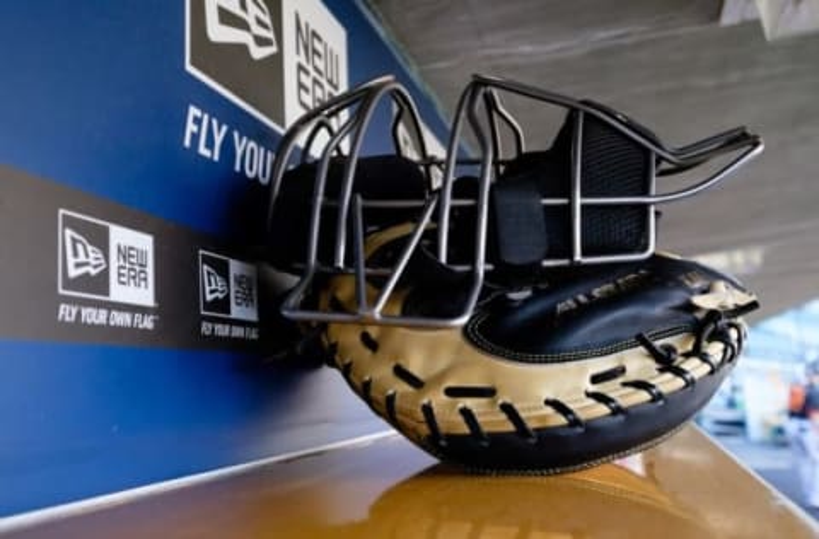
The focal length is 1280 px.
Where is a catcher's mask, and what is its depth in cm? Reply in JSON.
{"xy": [466, 198], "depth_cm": 74.8}
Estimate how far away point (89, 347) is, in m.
0.688
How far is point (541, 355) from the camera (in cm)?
75.5
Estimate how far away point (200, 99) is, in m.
0.823
